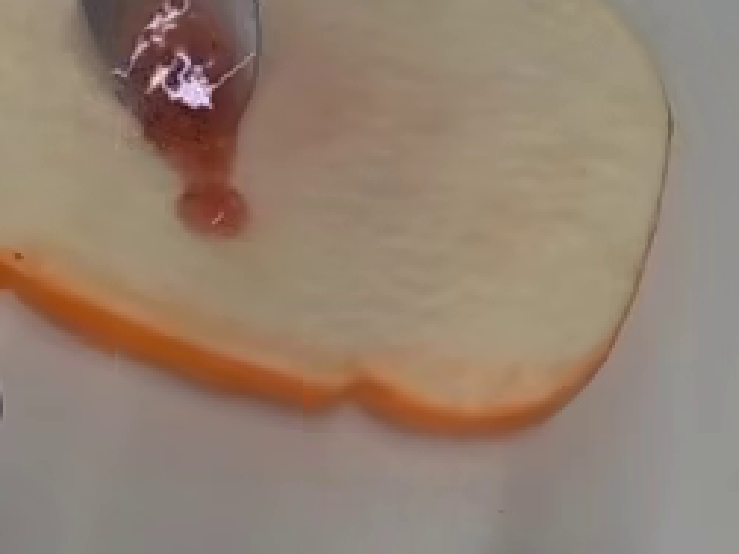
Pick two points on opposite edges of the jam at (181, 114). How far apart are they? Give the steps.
Real size ≈ 1.9 cm
Opposite edges: (144, 132), (246, 85)
Size in pixels = √((246 - 144)² + (132 - 85)²) = 112 px
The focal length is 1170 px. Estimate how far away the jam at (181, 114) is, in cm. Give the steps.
Depth = focal length · real size / size in pixels = 1170 · 1.9 / 112 = 19.8 cm
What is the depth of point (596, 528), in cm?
17.6
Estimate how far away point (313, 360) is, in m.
0.177
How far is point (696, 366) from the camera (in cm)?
19.1
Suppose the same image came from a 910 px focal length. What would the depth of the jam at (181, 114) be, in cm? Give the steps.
Depth = focal length · real size / size in pixels = 910 · 1.9 / 112 = 15.4 cm
